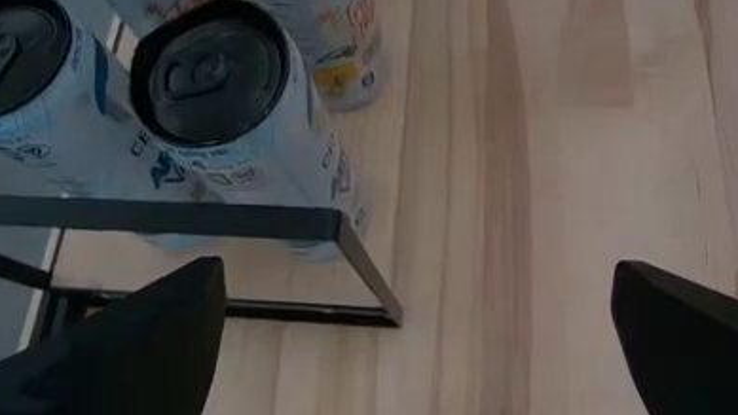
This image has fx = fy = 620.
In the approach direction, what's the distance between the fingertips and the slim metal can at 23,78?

11.0 centimetres

